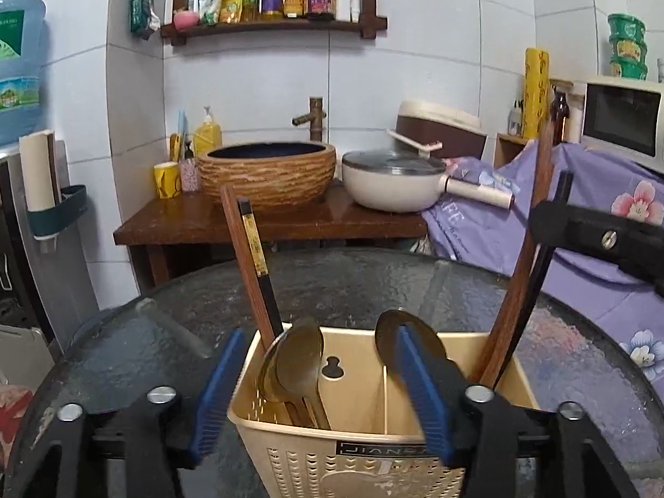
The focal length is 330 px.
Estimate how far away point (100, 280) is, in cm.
83.8
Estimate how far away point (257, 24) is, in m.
0.877
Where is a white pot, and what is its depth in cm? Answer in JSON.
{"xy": [393, 182], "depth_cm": 75.8}
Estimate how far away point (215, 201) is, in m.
0.841
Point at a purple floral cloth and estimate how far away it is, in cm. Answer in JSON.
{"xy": [598, 287], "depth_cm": 55.8}
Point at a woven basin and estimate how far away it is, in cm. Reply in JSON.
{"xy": [268, 177], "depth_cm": 74.4}
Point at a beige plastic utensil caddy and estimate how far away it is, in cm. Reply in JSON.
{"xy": [366, 471], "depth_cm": 12.8}
